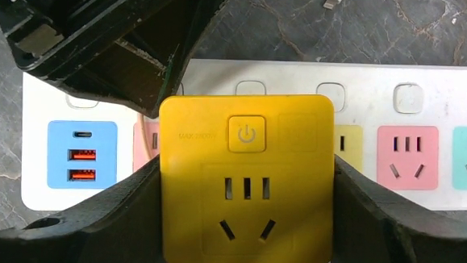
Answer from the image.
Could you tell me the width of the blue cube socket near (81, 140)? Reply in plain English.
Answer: In reality, the blue cube socket near (81, 140) is 34 millimetres wide.
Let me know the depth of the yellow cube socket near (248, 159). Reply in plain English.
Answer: The camera depth at the yellow cube socket near (248, 159) is 116 millimetres.
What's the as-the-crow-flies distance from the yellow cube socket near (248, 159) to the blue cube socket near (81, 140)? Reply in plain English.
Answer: Taking depth into account, the yellow cube socket near (248, 159) and the blue cube socket near (81, 140) are 101 millimetres apart.
